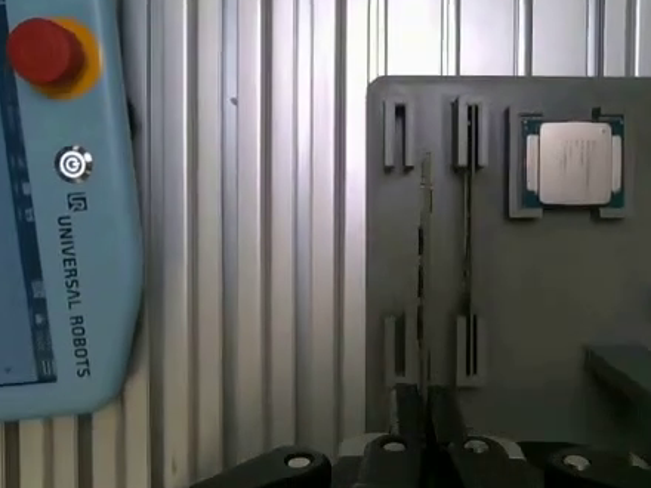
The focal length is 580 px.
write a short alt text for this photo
a robot gripper over a gray fixture with a cpu and thin circuit boards, beside a blue universal robots pendant.
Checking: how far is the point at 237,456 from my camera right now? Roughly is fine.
327 mm
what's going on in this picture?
a black gripper is reaching toward a thin upright board on a gray fixture that also holds a processor, with a blue robot control pendant off to the left on a ridged metal table.
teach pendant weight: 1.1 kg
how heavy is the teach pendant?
the teach pendant weighs 1.1 kg.
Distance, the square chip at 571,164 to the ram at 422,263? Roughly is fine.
92 mm
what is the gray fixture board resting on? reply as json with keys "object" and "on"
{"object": "gray fixture board", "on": "ridged metal surface"}
